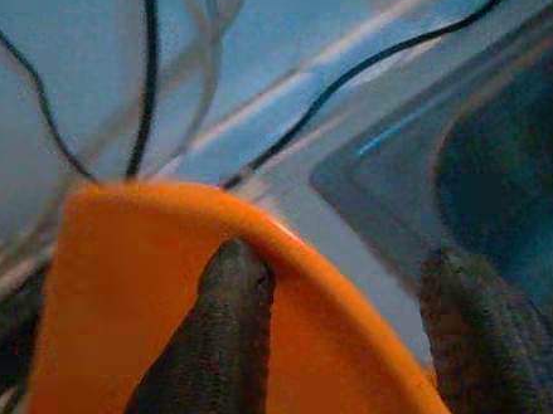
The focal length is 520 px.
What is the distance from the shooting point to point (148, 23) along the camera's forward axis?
0.265 m

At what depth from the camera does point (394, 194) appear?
0.993 feet

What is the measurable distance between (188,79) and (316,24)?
4.04 inches

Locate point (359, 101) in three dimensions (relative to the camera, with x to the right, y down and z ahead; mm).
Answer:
(63, -80, 387)

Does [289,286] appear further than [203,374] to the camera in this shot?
Yes

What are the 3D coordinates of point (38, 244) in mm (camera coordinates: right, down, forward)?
(-170, 28, 371)

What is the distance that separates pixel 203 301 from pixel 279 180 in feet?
0.944

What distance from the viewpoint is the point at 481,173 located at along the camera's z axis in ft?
1.086

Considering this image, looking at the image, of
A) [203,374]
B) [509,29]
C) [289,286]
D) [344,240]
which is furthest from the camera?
[509,29]

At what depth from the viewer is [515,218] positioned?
0.356 meters

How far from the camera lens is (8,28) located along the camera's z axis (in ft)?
1.007

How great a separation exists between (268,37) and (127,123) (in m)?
0.117

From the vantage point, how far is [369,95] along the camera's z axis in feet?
1.269

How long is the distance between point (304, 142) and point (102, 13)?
0.157 metres

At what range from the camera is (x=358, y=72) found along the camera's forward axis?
39.5cm

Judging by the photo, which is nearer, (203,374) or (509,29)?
(203,374)

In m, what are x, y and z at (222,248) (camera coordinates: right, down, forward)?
(-0.010, 0.008, 0.094)

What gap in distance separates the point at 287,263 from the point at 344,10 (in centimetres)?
33.0

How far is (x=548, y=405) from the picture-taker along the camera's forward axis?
58 millimetres

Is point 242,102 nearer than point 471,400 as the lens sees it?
No

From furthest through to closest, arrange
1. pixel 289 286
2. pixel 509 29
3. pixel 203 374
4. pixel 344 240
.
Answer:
pixel 509 29 > pixel 344 240 > pixel 289 286 > pixel 203 374

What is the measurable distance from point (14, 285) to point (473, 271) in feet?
1.237

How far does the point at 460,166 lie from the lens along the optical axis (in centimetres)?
32.0
